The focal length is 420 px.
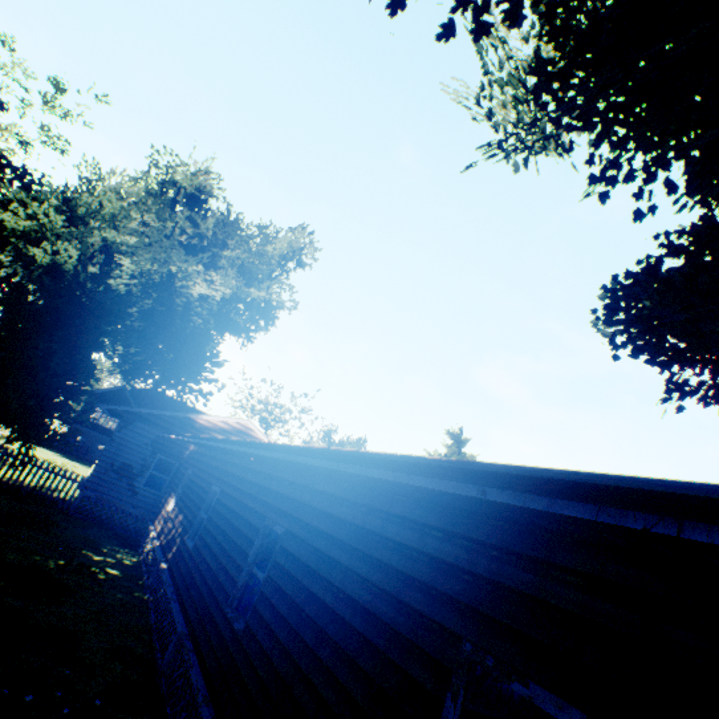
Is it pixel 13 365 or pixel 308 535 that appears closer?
pixel 308 535

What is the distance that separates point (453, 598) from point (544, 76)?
6.72 m

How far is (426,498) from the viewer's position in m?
4.08

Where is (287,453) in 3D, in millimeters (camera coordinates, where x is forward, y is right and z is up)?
(4788, -834, -1065)

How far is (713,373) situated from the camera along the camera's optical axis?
1778 cm

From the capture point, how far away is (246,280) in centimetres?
3857

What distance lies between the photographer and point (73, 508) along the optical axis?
17.2 meters

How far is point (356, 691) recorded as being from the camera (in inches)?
153

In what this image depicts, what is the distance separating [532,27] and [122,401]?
4786 cm

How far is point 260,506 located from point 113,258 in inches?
1302

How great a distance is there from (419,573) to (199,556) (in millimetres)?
7522

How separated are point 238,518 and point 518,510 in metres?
7.91

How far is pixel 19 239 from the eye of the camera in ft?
96.7

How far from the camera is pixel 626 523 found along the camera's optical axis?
1622mm

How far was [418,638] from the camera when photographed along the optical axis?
11.9ft

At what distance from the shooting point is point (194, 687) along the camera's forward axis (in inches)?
266

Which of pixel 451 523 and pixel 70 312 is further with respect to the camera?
pixel 70 312

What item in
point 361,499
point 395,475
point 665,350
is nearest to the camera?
point 395,475

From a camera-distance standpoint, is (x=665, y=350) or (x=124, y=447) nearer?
(x=665, y=350)

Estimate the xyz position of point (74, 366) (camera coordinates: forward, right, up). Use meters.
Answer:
(13.53, -9.38, -0.24)

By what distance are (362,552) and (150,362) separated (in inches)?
1438

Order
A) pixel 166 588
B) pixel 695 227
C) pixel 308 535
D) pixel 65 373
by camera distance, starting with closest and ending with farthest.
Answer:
pixel 308 535 < pixel 166 588 < pixel 65 373 < pixel 695 227

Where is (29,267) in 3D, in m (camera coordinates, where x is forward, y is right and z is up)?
(29.93, -24.11, 6.72)
